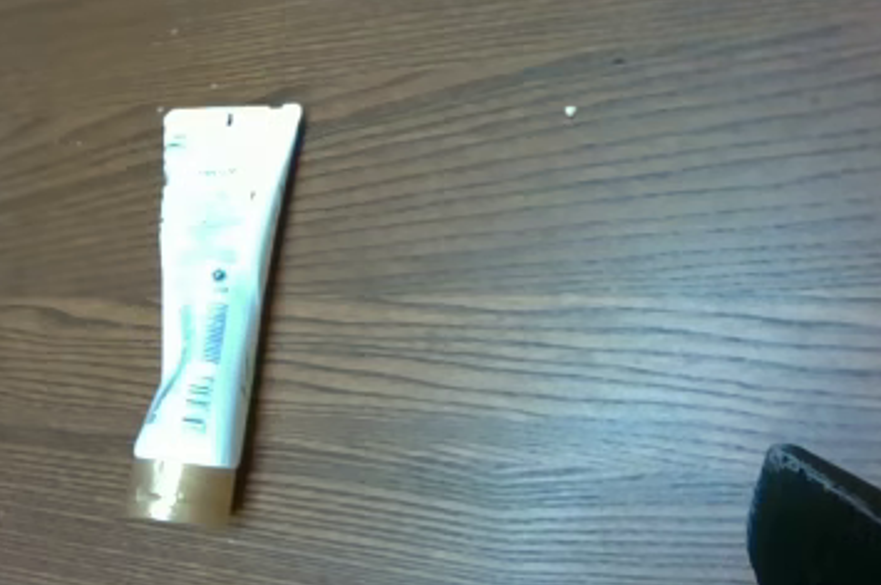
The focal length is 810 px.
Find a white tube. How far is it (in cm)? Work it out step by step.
Location: (229, 145)
Edges: (196, 521), (234, 106)
Apparent size = √((234 - 196)² + (521 - 106)²) = 417 px
Physical size ≈ 21.6 cm
Depth = focal length × physical size / apparent size = 810 × 21.6 / 417 = 42.0 cm
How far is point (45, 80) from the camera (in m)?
0.532
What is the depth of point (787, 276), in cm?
32.5
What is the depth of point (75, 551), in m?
0.409
